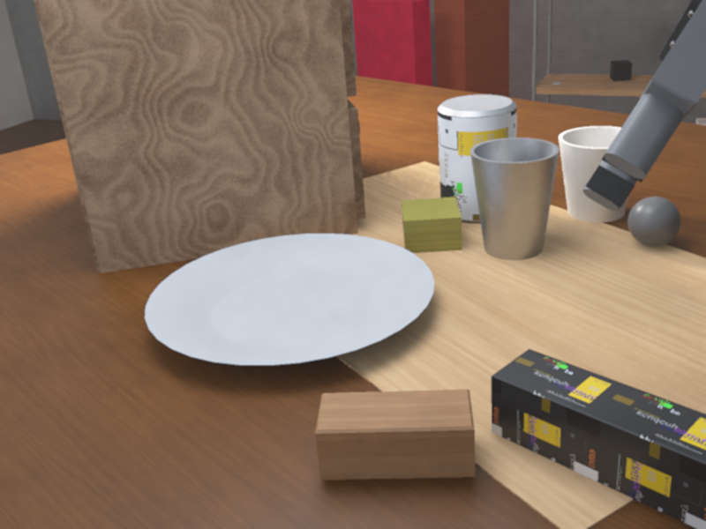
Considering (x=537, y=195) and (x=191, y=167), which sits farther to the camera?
(x=191, y=167)

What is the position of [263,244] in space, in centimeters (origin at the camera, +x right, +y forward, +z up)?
(-8.1, 71.0, 1.8)

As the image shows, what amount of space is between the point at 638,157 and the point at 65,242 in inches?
23.78

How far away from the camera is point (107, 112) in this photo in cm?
67.0

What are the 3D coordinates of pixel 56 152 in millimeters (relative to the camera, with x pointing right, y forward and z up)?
(-426, 1131, 160)

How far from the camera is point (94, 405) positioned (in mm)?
528

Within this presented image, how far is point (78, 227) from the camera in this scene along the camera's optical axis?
842mm

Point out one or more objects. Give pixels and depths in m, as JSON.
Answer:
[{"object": "ball", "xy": [654, 221], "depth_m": 0.660}, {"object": "block", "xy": [431, 225], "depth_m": 0.699}, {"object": "plate", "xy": [289, 299], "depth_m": 0.637}]

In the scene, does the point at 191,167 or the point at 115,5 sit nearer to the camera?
the point at 115,5

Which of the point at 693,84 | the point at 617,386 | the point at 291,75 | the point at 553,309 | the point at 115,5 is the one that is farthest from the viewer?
the point at 291,75

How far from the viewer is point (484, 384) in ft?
1.680

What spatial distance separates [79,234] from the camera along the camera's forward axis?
0.825 m

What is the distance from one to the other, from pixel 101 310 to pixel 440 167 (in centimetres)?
34.2

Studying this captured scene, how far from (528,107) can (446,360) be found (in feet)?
2.344

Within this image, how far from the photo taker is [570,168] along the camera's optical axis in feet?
2.401

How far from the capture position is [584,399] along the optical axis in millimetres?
420

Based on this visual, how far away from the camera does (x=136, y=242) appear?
2.362ft

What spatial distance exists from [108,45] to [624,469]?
507 millimetres
